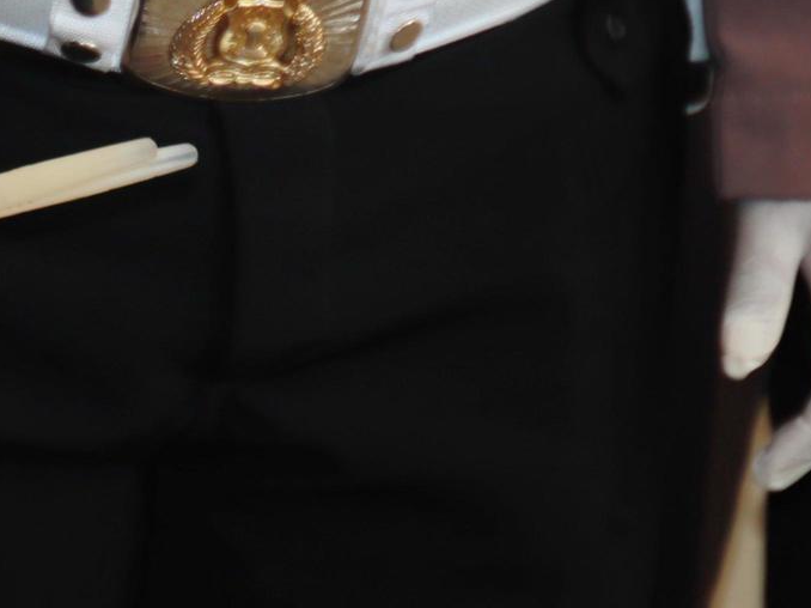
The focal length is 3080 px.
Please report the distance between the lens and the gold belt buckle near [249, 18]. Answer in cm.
Roughly 126 centimeters.
